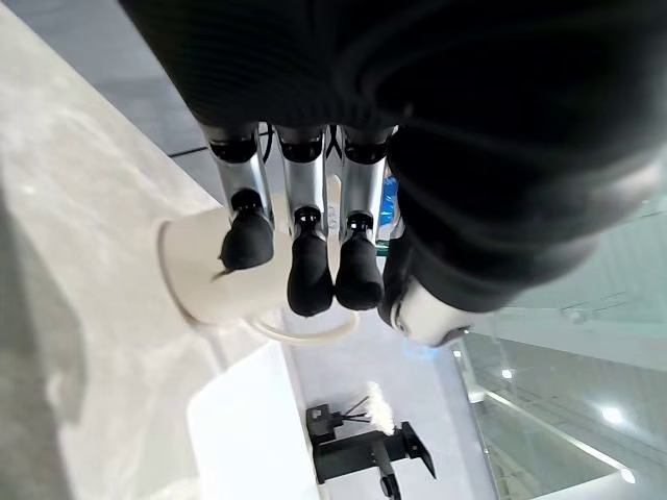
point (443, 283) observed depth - 0.099 m
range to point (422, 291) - 0.109 m
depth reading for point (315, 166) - 0.137 m
